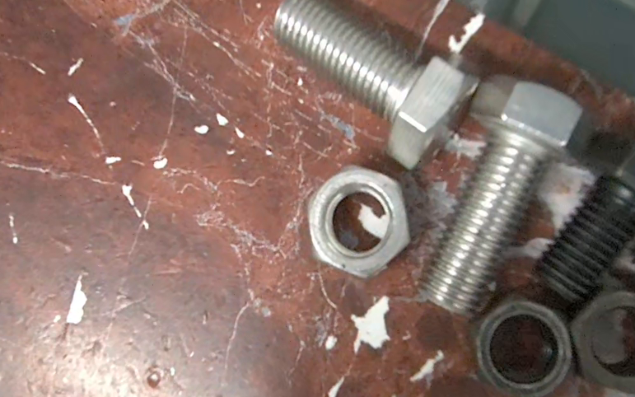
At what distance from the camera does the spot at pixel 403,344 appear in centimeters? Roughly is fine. 14
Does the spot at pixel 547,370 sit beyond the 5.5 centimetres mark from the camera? Yes
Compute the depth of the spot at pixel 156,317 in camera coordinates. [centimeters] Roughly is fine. 15
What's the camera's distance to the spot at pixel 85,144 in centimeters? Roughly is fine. 16
